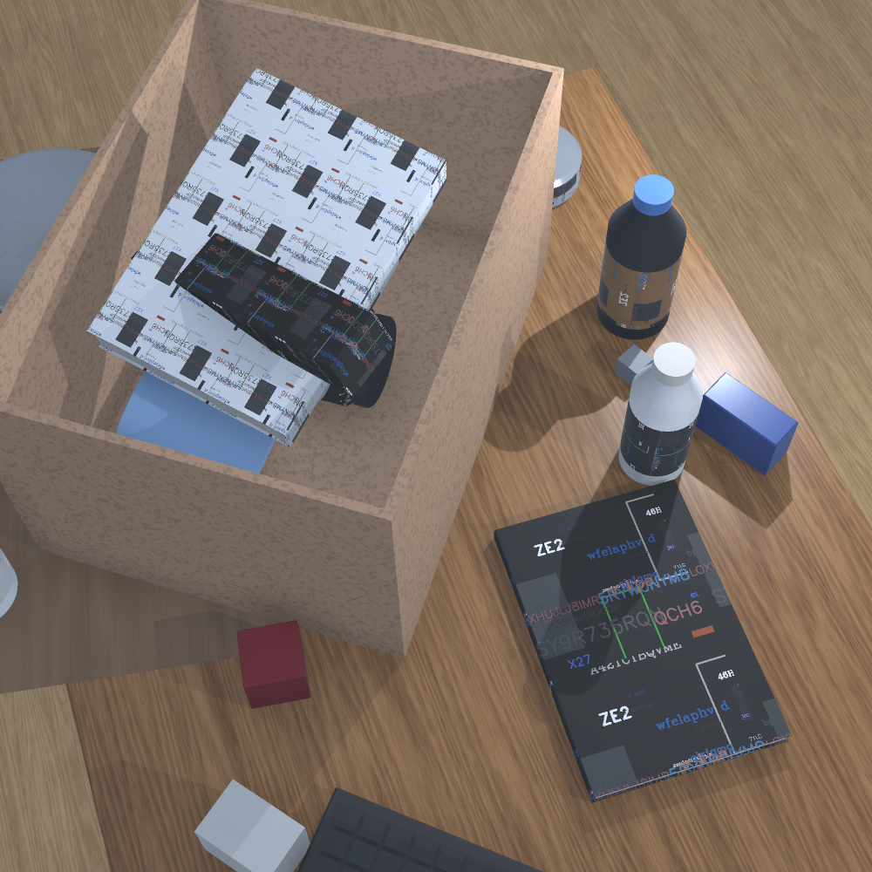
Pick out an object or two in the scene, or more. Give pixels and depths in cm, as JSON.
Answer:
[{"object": "book", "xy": [638, 640], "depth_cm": 101.3}, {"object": "block", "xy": [252, 833], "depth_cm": 91.1}]

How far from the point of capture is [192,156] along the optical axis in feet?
3.754

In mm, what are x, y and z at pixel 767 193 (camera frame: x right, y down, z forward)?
(490, -359, 2032)

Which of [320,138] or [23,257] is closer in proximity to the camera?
[320,138]

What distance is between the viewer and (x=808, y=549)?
3.486 ft

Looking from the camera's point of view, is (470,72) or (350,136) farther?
(470,72)

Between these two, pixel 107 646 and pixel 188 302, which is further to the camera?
pixel 107 646

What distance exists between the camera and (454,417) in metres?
0.959

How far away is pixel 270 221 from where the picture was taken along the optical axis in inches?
38.28

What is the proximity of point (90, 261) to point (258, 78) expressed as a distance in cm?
18.2

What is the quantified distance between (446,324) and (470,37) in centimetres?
117.1

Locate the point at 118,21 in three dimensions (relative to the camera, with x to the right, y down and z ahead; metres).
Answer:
(-0.519, -0.677, 2.244)

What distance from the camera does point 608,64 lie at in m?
2.174

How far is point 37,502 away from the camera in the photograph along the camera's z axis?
0.991 m

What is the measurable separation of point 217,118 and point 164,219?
0.234 metres

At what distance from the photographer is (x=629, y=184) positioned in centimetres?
125.7

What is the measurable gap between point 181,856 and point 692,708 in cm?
37.3

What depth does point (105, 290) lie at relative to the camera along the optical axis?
1.051m
